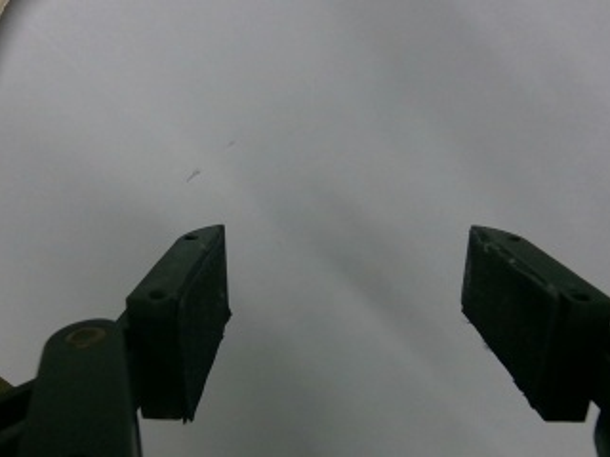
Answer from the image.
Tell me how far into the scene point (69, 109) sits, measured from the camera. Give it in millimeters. 154 mm
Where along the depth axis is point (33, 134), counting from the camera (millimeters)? 156 mm
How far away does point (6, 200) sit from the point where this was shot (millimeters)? 161 mm
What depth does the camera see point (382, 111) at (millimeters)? 154 mm
